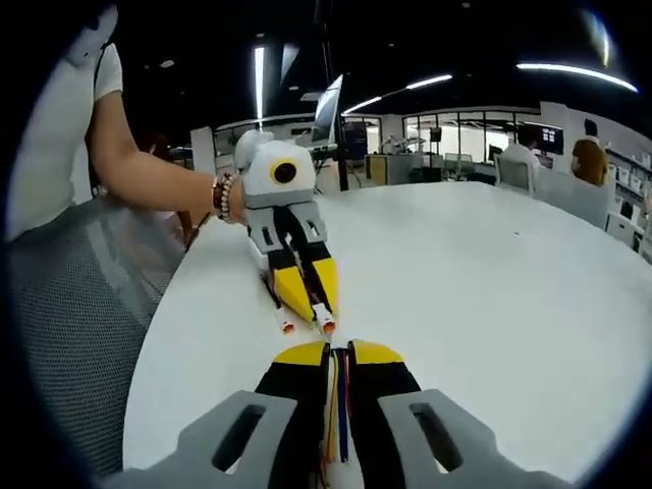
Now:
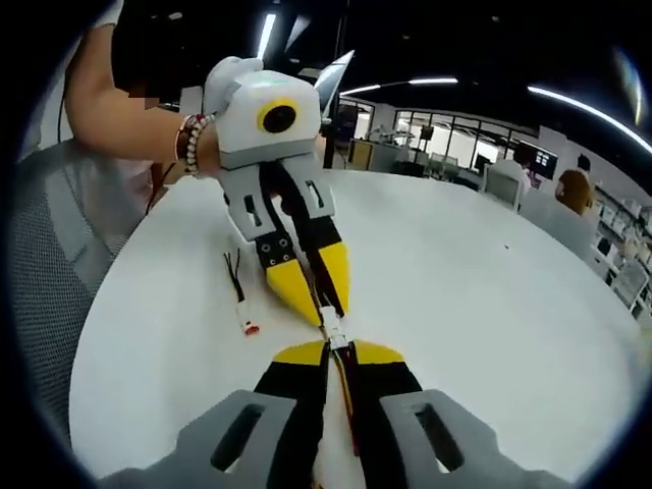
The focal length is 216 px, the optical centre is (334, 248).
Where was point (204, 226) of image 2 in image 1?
[240, 256]
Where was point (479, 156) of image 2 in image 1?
[491, 147]
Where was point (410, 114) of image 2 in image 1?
[416, 119]
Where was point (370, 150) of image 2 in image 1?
[385, 162]
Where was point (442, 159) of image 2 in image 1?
[457, 158]
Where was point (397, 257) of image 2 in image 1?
[408, 258]
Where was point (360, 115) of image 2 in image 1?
[368, 130]
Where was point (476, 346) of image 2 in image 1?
[481, 323]
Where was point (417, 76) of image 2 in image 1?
[413, 81]
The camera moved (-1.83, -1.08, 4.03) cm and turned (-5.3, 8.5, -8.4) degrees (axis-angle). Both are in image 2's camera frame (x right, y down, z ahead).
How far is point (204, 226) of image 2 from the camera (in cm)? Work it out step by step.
Same point in image 1: (240, 256)
Lens distortion: too large to triangulate
Depth by eye ≈ 23.9 cm
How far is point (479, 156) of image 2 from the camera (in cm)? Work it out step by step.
Same point in image 1: (491, 147)
Lens distortion: too large to triangulate
Depth by eye ≈ 375.4 cm
